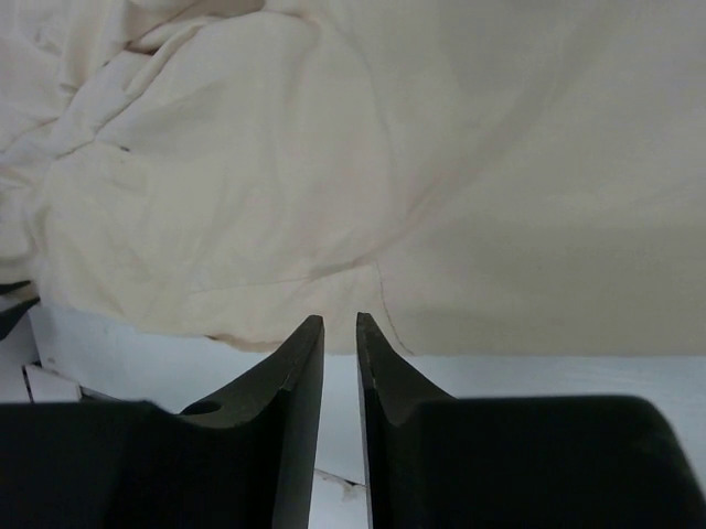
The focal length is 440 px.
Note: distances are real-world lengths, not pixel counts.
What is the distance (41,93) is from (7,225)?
0.28 m

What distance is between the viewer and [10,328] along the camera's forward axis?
0.55m

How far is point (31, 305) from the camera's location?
0.58 m

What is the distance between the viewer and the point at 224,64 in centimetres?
27.6

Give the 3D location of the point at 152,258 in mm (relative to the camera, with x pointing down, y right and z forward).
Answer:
(-9, -190, 407)

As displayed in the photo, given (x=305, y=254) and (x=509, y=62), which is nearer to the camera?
(x=509, y=62)

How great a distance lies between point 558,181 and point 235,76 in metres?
0.20

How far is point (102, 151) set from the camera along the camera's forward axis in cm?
40.2

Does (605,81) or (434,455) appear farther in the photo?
(605,81)

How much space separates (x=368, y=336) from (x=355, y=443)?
0.22m

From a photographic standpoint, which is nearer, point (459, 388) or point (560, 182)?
point (560, 182)

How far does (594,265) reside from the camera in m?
0.20

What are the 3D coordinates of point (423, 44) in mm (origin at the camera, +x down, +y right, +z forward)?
(-113, 34, 219)

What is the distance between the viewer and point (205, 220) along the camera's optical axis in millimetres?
346

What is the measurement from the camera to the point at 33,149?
0.49 m

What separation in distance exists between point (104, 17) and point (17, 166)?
307 mm

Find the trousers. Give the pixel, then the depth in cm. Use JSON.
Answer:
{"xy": [386, 143], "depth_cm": 24.4}

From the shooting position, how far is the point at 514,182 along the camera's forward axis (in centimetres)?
20.9
